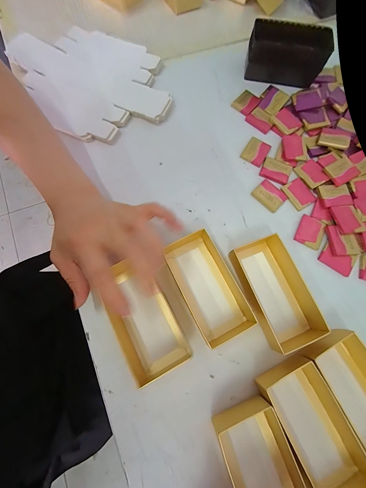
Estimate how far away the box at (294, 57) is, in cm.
33.1
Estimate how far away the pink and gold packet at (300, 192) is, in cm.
28.6
